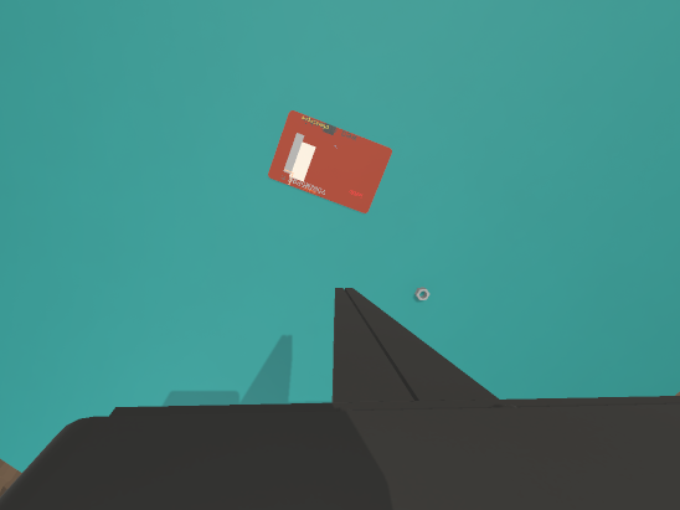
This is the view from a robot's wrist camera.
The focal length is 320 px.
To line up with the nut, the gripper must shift right.
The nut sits 26.9 cm from the camera.
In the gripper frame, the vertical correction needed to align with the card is 7.5 cm up.
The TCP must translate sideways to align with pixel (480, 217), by 13.2 cm to the right.
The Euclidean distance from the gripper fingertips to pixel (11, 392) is 32.4 cm.
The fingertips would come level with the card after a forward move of 11.2 cm.
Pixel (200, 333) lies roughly 16.7 cm from the fingertips.
